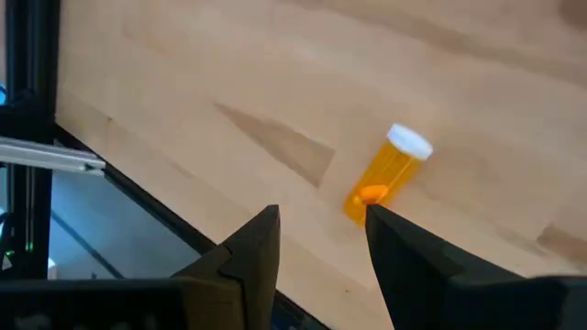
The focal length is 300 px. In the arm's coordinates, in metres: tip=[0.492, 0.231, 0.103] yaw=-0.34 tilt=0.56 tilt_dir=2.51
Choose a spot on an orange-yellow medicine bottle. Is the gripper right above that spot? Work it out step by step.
Orange-yellow medicine bottle: pixel (406, 149)
Where the gripper would land: (385, 173)
Gap right in the image ≈ 0.011 m
Gap up in the image ≈ 0.016 m
Image right, in the arm's axes = (cos(yaw), sin(yaw)) = (cos(-0.34), sin(-0.34)) = (0.943, -0.333)
Image up, in the arm's axes = (-sin(yaw), cos(yaw)) = (0.333, 0.943)
Move = gap right × image right + gap up × image up = 0.011 × (0.943, -0.333) + 0.016 × (0.333, 0.943) = (0.016, 0.011) m
Target = tip + move = (0.492, 0.231) + (0.016, 0.011) = (0.508, 0.242) m
Length of the move = √(0.016² + 0.011²) = 0.019 m
Lined up (within 0.02 m)? 0.019 < 0.02, so yes
